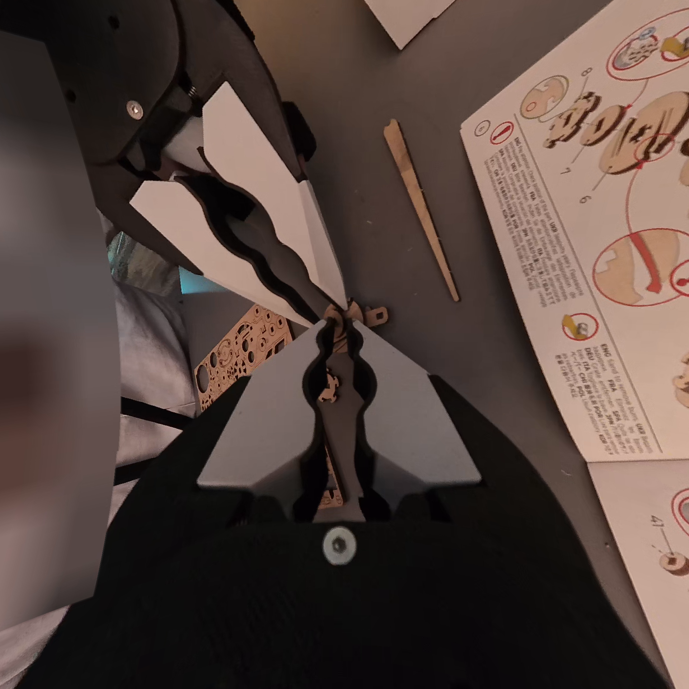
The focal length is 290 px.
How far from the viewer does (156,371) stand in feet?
1.02

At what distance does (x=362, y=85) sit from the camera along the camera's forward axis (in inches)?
6.64

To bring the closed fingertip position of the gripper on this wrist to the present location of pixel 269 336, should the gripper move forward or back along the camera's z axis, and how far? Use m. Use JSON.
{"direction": "forward", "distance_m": 0.078}

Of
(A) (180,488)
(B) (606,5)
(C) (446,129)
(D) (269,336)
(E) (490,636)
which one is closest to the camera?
(E) (490,636)

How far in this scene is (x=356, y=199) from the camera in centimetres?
17.3

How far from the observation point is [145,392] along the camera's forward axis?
300 millimetres

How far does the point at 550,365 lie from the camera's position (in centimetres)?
9.7

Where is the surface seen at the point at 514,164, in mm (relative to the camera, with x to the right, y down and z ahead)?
(66, -70, 112)

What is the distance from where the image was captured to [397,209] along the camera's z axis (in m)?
0.15

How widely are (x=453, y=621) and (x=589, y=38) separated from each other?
0.17 meters

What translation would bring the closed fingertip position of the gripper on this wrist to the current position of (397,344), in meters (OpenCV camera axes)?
(0.030, 0.013, 0.003)

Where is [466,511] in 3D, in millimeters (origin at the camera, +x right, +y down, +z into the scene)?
(25, 34, 59)

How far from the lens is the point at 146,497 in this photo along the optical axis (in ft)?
0.20

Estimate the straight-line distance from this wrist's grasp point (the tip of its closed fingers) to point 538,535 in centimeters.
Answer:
11.7

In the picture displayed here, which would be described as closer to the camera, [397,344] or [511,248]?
[511,248]

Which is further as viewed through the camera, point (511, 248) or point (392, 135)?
point (392, 135)

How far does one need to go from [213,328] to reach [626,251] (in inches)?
12.15

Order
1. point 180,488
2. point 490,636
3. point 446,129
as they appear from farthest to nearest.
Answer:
point 446,129 → point 180,488 → point 490,636

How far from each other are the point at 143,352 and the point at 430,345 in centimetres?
29.9

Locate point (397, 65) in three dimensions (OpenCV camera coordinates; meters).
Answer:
(0.028, -0.147, 0.153)

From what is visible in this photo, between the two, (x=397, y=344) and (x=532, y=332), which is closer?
(x=532, y=332)

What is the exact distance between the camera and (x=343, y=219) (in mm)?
180

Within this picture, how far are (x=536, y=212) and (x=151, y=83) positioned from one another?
0.14 meters

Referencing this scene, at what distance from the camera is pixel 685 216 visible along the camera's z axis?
0.08 metres

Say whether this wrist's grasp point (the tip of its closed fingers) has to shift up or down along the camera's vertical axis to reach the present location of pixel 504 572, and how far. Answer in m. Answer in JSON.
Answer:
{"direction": "down", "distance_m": 0.050}

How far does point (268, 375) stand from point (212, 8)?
0.12 metres

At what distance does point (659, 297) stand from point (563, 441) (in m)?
0.06
